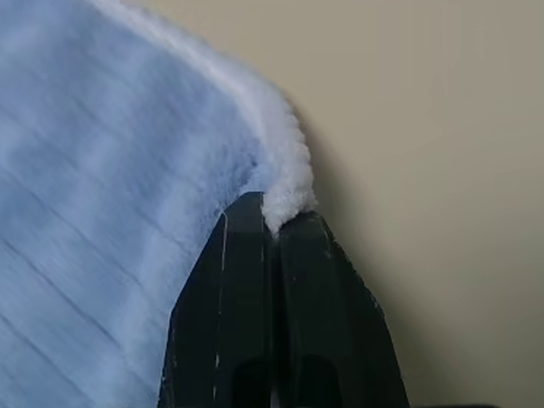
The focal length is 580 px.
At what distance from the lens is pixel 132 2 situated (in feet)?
0.51

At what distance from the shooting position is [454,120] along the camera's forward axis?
0.15m

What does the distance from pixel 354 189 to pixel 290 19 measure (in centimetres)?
5.6

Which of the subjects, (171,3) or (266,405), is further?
(171,3)

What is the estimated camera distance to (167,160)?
0.14 m

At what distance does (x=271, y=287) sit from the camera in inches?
3.74

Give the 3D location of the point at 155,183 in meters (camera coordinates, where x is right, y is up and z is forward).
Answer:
(-0.028, 0.005, 0.136)

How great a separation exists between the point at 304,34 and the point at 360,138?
36 millimetres

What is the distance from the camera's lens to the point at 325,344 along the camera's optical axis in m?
0.08

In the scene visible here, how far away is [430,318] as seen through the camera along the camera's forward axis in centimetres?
13.6

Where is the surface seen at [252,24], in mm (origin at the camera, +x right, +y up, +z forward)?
(-6, 52, 167)

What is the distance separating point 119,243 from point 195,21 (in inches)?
2.87

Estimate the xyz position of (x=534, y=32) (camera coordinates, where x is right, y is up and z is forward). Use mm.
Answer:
(71, 46, 163)

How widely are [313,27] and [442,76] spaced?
0.124ft

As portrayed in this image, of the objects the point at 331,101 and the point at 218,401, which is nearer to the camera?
the point at 218,401

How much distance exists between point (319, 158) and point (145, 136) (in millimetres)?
44

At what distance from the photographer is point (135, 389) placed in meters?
0.12

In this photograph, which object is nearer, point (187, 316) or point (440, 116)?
point (187, 316)

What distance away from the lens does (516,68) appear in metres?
0.16

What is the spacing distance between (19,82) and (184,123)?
1.90 inches

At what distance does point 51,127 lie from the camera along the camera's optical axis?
14.3 cm
